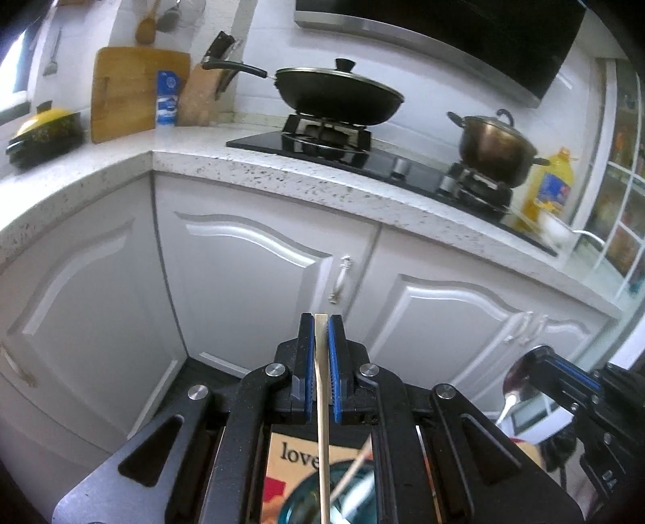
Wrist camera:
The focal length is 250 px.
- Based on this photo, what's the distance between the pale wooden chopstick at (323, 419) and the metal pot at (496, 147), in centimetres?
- The estimated distance from the metal pot at (496, 147) to the pale wooden chopstick at (323, 419) is 65.7 cm.
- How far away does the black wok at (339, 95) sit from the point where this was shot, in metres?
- From the lens, the black wok at (339, 95) is about 0.422 m away.
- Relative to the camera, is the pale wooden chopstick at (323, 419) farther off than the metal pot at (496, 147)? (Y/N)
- N
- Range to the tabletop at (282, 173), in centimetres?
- The tabletop at (282, 173) has a depth from the camera of 33.9 cm.
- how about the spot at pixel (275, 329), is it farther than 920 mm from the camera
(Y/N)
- N
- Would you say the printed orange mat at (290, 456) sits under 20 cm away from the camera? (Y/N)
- N
